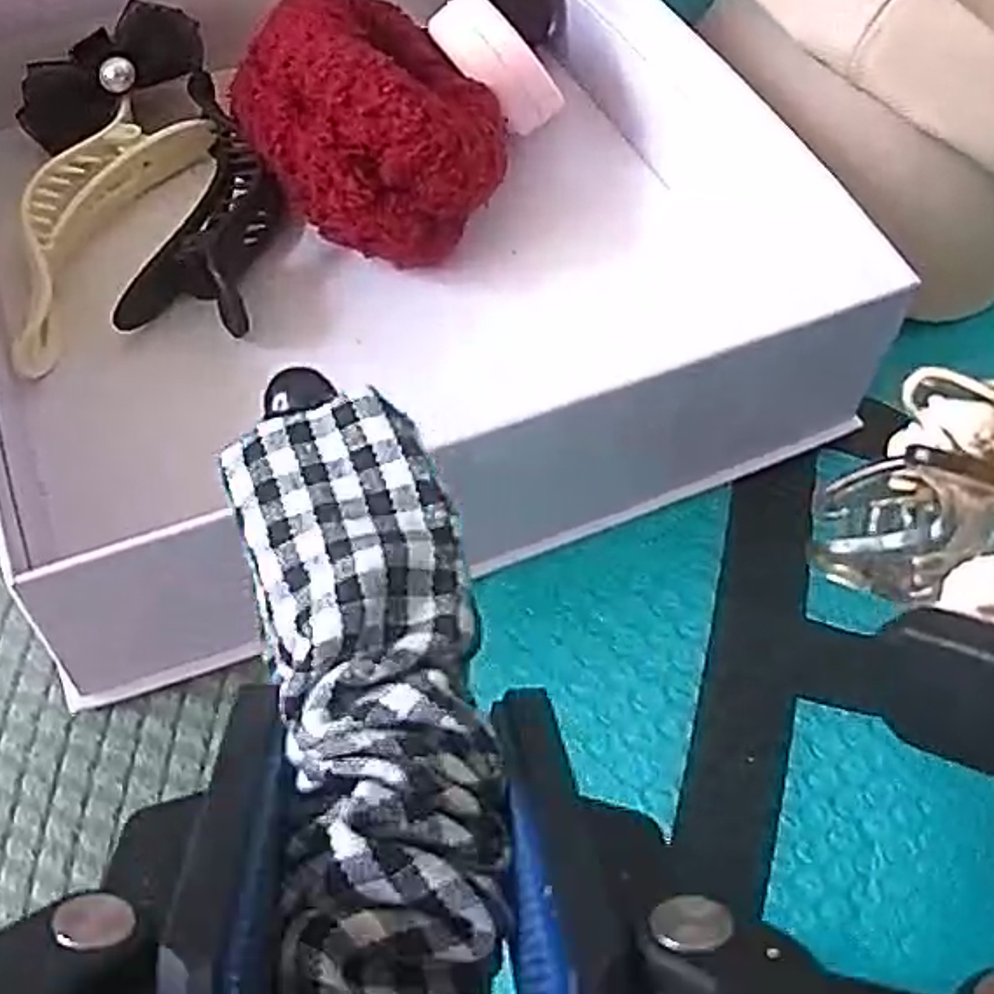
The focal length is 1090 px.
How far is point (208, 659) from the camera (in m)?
0.251
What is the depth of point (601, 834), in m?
0.094
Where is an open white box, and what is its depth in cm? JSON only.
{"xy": [759, 350], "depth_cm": 23.9}
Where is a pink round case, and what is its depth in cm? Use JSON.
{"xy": [500, 56], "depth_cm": 32.4}
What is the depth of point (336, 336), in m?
0.308
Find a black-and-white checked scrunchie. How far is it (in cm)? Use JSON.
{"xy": [365, 699], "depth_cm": 10.9}
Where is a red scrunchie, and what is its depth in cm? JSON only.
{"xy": [374, 140], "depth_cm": 29.1}
